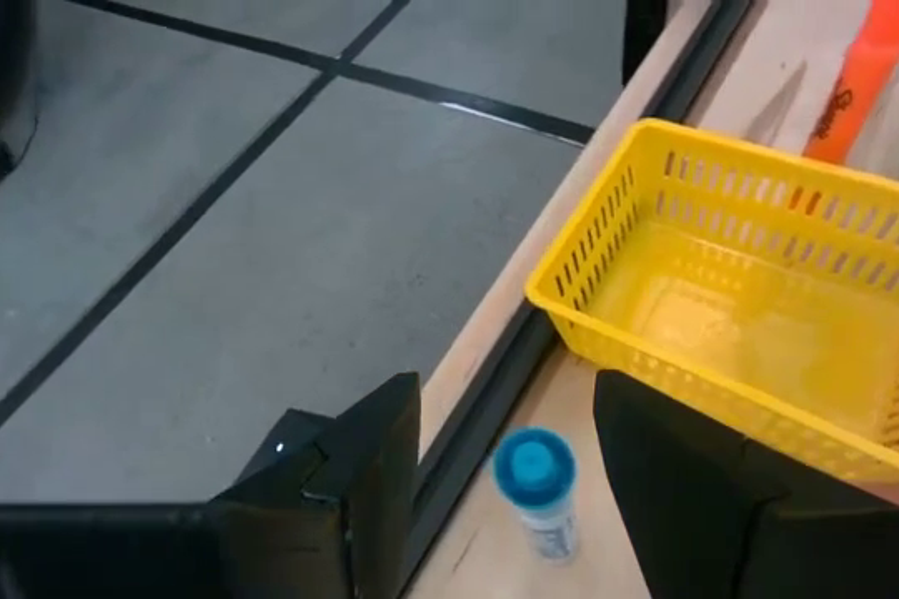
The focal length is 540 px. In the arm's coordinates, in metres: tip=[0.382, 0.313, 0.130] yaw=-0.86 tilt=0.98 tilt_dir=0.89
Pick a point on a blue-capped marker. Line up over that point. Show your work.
Blue-capped marker: at (535, 493)
Where the gripper would land: (526, 430)
Offset right in the image ≈ 0.000 m
Offset up in the image ≈ -0.013 m
Image right, in the arm's axes = (cos(yaw), sin(yaw)) = (cos(-0.86), sin(-0.86)) = (0.652, -0.758)
Image up, in the arm's axes = (-sin(yaw), cos(yaw)) = (0.758, 0.652)
Move = offset right × image right + offset up × image up = 0.000 × (0.652, -0.758) + (-0.013) × (0.758, 0.652) = (-0.010, -0.008) m
Target = tip + move = (0.382, 0.313) + (-0.010, -0.008) = (0.372, 0.305) m
Length of the move = √((-0.010)² + (-0.008)²) = 0.013 m
Already lined up (within 0.02 m)? 0.013 < 0.02, so yes
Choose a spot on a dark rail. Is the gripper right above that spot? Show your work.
Dark rail: at (493, 400)
Where the gripper would land: (526, 430)
Offset right in the image ≈ -0.027 m
Offset up in the image ≈ 0.053 m
Image right, in the arm's axes = (cos(yaw), sin(yaw)) = (cos(-0.86), sin(-0.86)) = (0.652, -0.758)
Image up, in the arm's axes = (-sin(yaw), cos(yaw)) = (0.758, 0.652)
Move = offset right × image right + offset up × image up = -0.027 × (0.652, -0.758) + 0.053 × (0.758, 0.652) = (0.023, 0.055) m
Target = tip + move = (0.382, 0.313) + (0.023, 0.055) = (0.405, 0.368) m
Length of the move = √(0.023² + 0.055²) = 0.060 m
Lined up (within 0.02 m)? 0.060 ≥ 0.02, so no
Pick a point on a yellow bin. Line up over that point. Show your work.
Yellow bin: at (761, 340)
Where the gripper would land: (526, 430)
Offset right in the image ≈ 0.092 m
Offset up in the image ≈ 0.078 m
Image right, in the arm's axes = (cos(yaw), sin(yaw)) = (cos(-0.86), sin(-0.86)) = (0.652, -0.758)
Image up, in the arm's axes = (-sin(yaw), cos(yaw)) = (0.758, 0.652)
Move = offset right × image right + offset up × image up = 0.092 × (0.652, -0.758) + 0.078 × (0.758, 0.652) = (0.119, -0.019) m
Target = tip + move = (0.382, 0.313) + (0.119, -0.019) = (0.501, 0.294) m
Length of the move = √(0.119² + (-0.019)²) = 0.121 m
Already lined up (within 0.02 m)? 0.121 ≥ 0.02, so no
